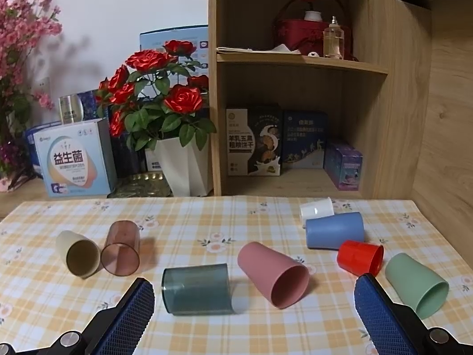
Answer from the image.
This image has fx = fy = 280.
Q1. Which way along the image's horizontal axis does the pink cup near 277,275 need to go to meet the beige cup near 76,250? Choose left or right.
[A] left
[B] right
A1. [A] left

Q2. To be horizontally centred in the wrist-camera photo, does the green cup near 416,284 need to move right or left?
[A] right
[B] left
A2. [B] left

Q3. Is it left or right that the red cup near 357,258 needs to move in order to be horizontally centred in the image?
[A] right
[B] left
A3. [B] left

